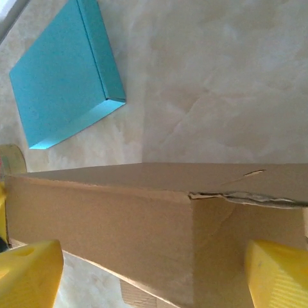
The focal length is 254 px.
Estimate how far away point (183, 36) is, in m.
0.241
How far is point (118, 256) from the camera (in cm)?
11.0
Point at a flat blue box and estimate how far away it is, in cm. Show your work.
Pixel: (65, 71)
Opposite edges: (47, 25), (80, 130)
Size in the image = √((80 − 47)² + (130 − 25)²) = 110 px
Actual size ≈ 13.7 cm
Depth = focal length × actual size / size in the image = 254 × 13.7 / 110 = 31.6 cm
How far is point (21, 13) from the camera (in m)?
0.414
